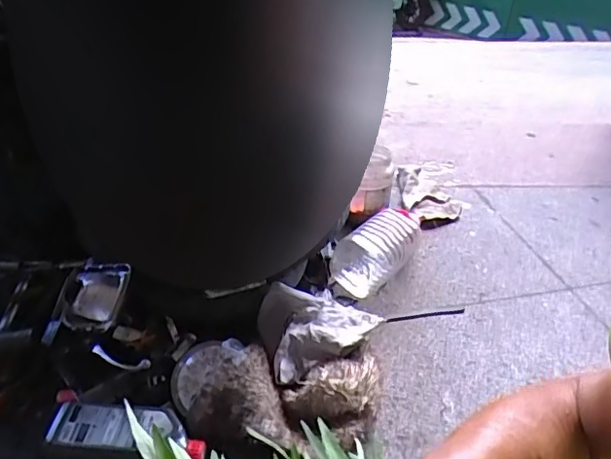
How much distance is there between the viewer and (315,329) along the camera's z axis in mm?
923

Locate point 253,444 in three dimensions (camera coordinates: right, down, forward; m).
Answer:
(-0.078, 0.322, 0.820)

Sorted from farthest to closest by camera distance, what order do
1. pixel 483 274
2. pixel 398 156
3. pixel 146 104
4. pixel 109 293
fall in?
pixel 398 156, pixel 483 274, pixel 109 293, pixel 146 104

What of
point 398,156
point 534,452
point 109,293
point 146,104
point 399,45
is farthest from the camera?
point 399,45

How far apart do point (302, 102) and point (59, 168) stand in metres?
0.51

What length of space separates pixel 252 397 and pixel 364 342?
0.23m

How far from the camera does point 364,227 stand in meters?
1.12

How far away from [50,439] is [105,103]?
0.50 meters

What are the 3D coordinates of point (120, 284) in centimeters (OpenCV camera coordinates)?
(-31.1, 9.2, 91.9)

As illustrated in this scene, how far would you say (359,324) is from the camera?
96.4 centimetres

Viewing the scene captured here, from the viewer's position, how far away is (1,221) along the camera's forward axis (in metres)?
1.15

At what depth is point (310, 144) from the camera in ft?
2.73

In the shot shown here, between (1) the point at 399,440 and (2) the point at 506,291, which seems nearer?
(1) the point at 399,440

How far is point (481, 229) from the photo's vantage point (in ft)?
4.38

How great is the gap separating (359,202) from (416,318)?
0.32 metres

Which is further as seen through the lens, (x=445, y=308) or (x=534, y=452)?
(x=445, y=308)

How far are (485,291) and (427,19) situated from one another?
151.9 cm

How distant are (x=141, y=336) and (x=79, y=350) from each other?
3.86 inches

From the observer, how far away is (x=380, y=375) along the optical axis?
96.3cm

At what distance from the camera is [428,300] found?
3.728 ft

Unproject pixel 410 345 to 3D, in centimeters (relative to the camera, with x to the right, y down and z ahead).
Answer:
(19.8, 22.0, 103.6)

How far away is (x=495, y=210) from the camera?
1.40 meters

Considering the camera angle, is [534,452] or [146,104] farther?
[146,104]
